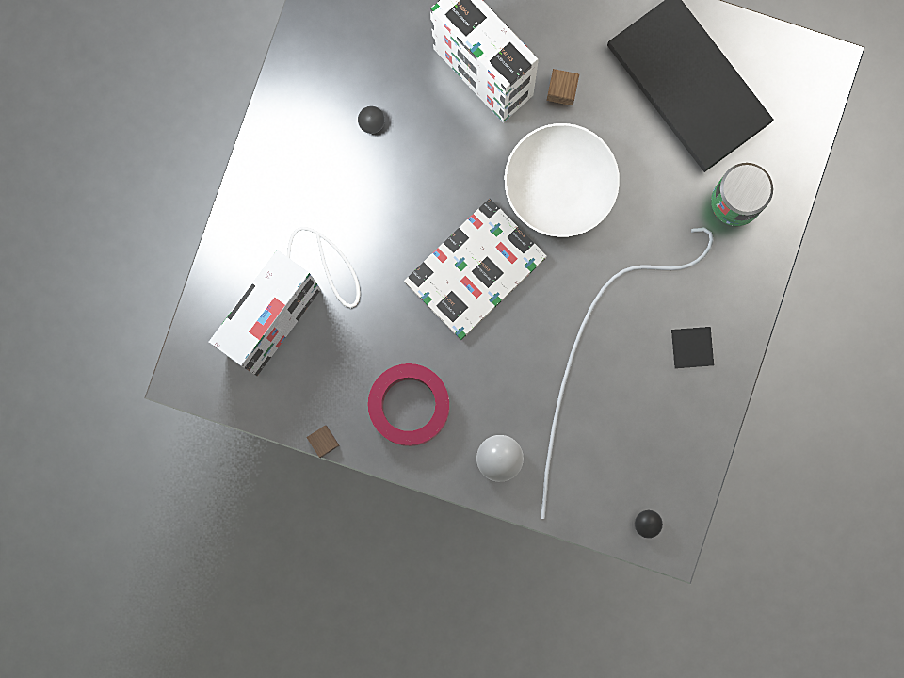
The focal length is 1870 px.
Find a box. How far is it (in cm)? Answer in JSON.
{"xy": [689, 82], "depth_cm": 270.1}
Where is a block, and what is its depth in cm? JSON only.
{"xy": [323, 441], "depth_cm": 265.9}
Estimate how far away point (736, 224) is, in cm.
268.8
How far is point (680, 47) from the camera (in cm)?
270.6
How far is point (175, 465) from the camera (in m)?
3.522
